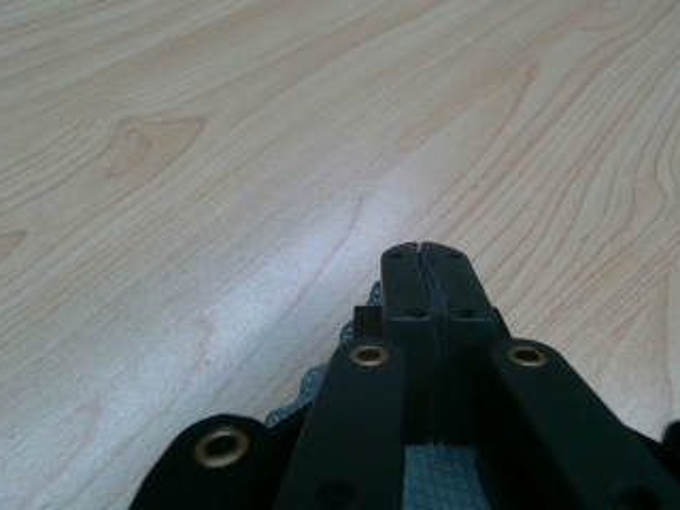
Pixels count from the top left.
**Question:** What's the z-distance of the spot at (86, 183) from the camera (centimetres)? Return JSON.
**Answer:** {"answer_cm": 15.3}

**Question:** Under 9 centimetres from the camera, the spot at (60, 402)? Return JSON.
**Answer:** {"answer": false}

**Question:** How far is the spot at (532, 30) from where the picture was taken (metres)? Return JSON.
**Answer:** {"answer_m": 0.216}

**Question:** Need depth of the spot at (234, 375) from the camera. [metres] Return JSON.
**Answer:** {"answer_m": 0.129}

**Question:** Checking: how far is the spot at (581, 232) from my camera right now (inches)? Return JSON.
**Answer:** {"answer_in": 6.4}

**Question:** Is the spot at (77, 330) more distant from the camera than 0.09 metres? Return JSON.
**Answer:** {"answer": true}

